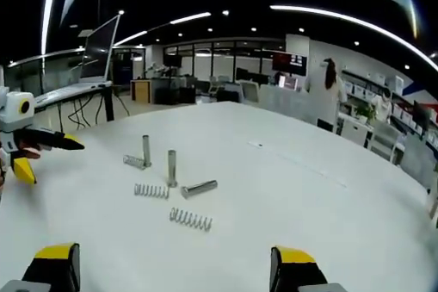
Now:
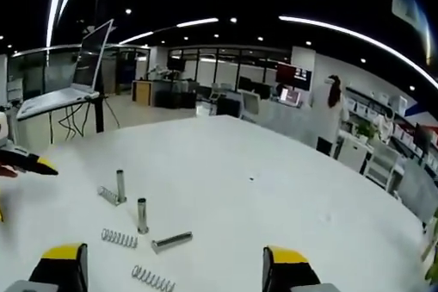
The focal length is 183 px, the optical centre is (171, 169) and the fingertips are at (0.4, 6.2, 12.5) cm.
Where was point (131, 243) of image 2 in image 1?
[163, 193]
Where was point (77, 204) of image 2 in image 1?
[105, 171]
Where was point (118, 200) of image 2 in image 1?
[144, 164]
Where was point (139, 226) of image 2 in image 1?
[169, 180]
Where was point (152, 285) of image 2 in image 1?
[191, 224]
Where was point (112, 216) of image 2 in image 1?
[141, 176]
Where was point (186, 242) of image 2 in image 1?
[212, 189]
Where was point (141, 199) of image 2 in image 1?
[171, 151]
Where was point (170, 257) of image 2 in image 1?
[201, 200]
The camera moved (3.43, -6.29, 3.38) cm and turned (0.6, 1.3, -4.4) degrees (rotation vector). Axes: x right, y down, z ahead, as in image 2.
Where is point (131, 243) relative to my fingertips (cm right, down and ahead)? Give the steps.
Same point in image 1: (163, 193)
Lens distortion: too large to triangulate
Depth by eye ≈ 23.2 cm
Right of the camera ≈ -5.5 cm
Down from the camera ≈ 10.1 cm
From the fingertips = (right, down, depth) - fingertips = (-5.5, 10.1, 23.2) - (0.4, 6.2, 12.5) = (-5.9, 3.9, 10.7) cm
Between the fingers? no
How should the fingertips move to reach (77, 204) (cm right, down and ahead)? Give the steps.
Same point in image 1: (105, 171)
Lens distortion: too large to triangulate
Depth by eye ≈ 28.7 cm
Right of the camera ≈ -16.5 cm
Down from the camera ≈ 6.1 cm
From the fingertips = (right, down, depth) - fingertips = (-16.5, 6.1, 28.7) - (0.4, 6.2, 12.5) = (-16.9, -0.1, 16.2) cm
Between the fingers? no
